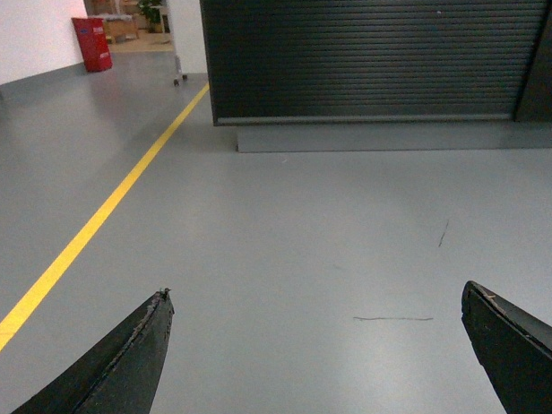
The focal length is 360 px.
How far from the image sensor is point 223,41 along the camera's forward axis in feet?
4.76

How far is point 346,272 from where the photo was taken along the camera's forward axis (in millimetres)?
966

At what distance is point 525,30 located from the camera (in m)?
1.40

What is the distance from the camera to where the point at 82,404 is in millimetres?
64

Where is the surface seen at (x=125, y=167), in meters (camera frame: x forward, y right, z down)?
(1.622, -0.674, -0.180)

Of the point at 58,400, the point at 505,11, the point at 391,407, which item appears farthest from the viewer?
the point at 505,11

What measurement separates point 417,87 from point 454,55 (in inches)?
7.17

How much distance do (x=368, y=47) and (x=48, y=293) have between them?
4.545 ft

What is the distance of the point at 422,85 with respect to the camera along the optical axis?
1497mm

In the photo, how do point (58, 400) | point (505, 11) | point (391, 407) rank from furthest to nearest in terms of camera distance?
point (505, 11), point (391, 407), point (58, 400)

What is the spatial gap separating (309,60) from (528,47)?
87.4cm

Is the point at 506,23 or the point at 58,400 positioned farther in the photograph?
the point at 506,23

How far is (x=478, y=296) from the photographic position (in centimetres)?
9.0

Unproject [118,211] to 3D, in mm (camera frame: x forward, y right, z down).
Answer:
(1272, -552, 17)

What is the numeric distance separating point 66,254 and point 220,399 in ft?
2.22

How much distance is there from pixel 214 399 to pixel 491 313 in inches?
27.52

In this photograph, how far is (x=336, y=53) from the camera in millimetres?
1453

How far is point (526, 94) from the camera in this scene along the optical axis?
4.913ft

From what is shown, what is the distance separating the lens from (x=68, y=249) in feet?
3.56

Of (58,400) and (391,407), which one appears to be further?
(391,407)

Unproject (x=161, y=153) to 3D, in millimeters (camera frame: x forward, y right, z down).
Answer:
(1750, -550, -259)

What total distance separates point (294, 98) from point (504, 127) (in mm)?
983

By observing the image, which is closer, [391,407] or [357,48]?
[391,407]
